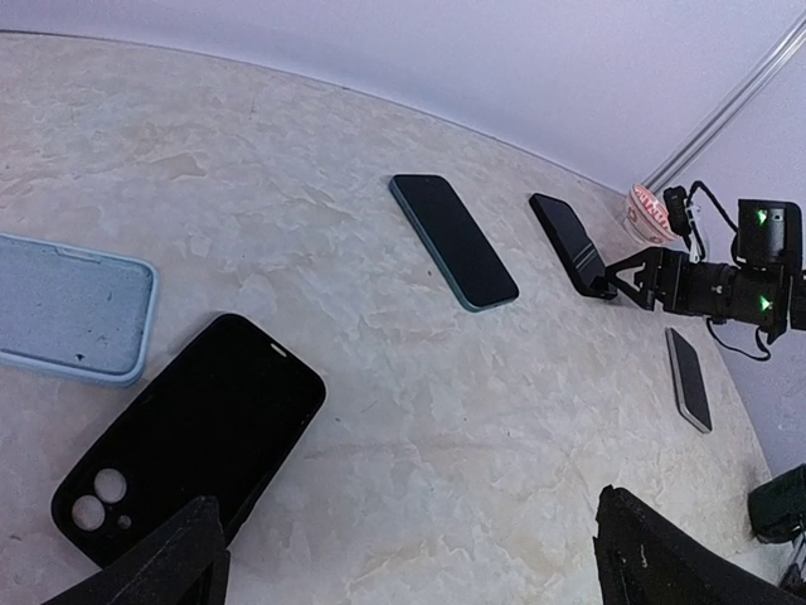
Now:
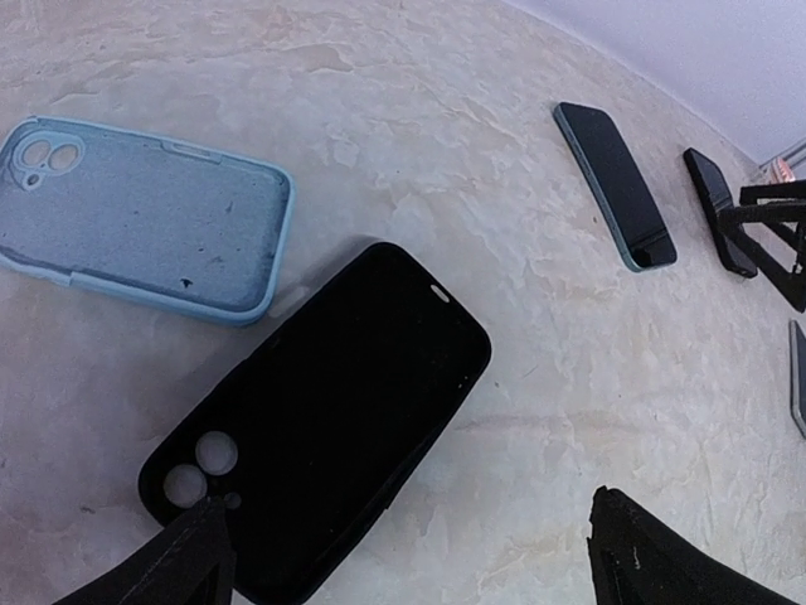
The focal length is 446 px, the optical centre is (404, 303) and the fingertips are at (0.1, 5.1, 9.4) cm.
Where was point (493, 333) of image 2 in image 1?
[330, 378]
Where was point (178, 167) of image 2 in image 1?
[69, 267]
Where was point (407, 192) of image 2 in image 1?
[251, 272]
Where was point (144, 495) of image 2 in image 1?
[58, 523]
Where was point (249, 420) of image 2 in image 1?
[133, 458]
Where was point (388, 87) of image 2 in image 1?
[237, 185]
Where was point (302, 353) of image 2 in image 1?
[169, 403]
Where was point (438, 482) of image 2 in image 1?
[293, 502]
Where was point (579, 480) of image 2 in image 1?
[432, 495]
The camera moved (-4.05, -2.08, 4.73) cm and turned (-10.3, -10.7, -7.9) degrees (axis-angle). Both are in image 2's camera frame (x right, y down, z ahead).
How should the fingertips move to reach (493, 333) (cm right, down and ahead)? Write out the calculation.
Match in image 1: (330, 378)
Lens distortion: small
With the camera's turn undone = (330, 378) rotated by (10.3, 10.7, 7.9) degrees = (410, 292)
Shift in x = 410 − 493 = -83 px
Pixels from centre = 410 − 404 = 6 px
Depth = (focal length × move right − pixels from centre × move ahead) ÷ shift = (446 × (-4.05) − 6 × 4.73) ÷ (-83) = (-1806.3 − 28.38) ÷ (-83) = -1834.68 ÷ (-83) = 22.1 cm
Right of the camera = (x − centre x) × depth ÷ focal length = (493 − 404) × 22.1 ÷ 446 = 4.4 cm
Down from the camera = (y − centre y) × depth ÷ focal length = (333 − 303) × 22.1 ÷ 446 = 1.5 cm
From the fingertips = (right, down, depth) − fingertips = (4.4, 1.5, 22.1) − (0.1, 5.1, 9.4) = (4.3, -3.6, 12.7) cm
Between the fingers? no
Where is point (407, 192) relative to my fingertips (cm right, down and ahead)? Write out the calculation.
Match in image 1: (251, 272)
Lens distortion: too large to triangulate
Depth ≈ 22.9 cm
Right of the camera = (x − centre x) × depth ÷ focal length = (407 − 404) × 22.9 ÷ 446 = 0.2 cm
Down from the camera = (y − centre y) × depth ÷ focal length = (192 − 303) × 22.9 ÷ 446 = -5.7 cm
From the fingertips = (right, down, depth) − fingertips = (0.2, -5.7, 22.9) − (0.1, 5.1, 9.4) = (0.1, -10.8, 13.5) cm
Between the fingers? no
